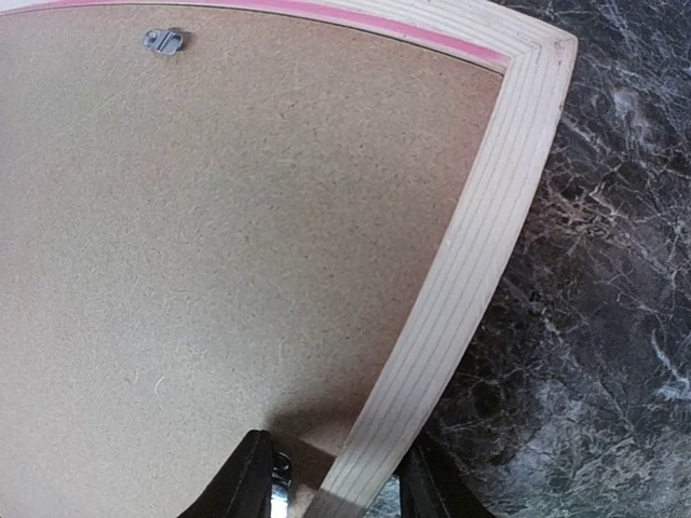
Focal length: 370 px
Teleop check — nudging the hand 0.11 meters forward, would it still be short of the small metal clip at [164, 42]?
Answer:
No
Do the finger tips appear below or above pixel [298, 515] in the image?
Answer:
Above
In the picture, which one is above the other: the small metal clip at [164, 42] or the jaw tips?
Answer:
The small metal clip at [164, 42]
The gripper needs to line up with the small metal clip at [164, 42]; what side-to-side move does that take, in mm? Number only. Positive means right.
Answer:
-58
